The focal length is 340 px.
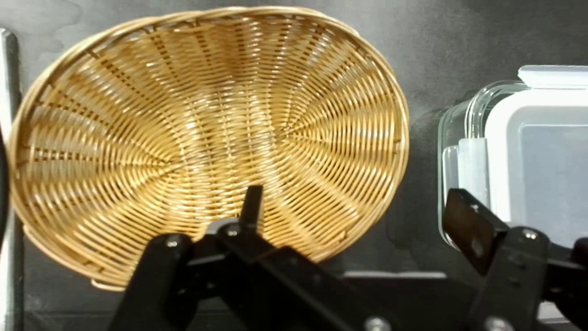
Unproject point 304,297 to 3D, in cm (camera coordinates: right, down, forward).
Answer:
(0.2, 3.1, 8.0)

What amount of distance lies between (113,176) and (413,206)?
0.224 m

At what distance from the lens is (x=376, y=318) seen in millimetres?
71

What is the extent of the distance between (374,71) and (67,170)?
0.647 feet

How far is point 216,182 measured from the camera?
9.78 inches

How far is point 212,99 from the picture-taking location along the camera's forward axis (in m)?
0.246

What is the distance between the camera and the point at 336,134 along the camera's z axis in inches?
9.89

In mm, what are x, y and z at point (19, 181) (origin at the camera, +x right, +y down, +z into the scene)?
(-148, 8, 181)

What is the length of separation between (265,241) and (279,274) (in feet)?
0.069

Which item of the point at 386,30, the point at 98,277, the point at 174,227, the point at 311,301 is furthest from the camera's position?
the point at 386,30

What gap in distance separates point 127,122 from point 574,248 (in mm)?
245

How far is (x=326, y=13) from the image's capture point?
26.0cm

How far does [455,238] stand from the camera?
5.96 inches

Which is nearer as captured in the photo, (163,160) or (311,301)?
(311,301)

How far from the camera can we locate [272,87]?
25.1 centimetres

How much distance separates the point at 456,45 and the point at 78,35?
11.27 inches

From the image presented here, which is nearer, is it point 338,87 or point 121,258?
point 121,258

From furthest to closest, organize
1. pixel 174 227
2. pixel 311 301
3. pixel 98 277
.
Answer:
1. pixel 174 227
2. pixel 98 277
3. pixel 311 301

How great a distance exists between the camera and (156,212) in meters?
0.237

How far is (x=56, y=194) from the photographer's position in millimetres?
196

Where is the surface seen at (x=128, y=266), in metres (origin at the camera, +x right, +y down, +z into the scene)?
(-0.099, 0.060, 0.200)

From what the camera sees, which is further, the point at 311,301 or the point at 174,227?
the point at 174,227

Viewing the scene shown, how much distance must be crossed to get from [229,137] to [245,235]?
144mm
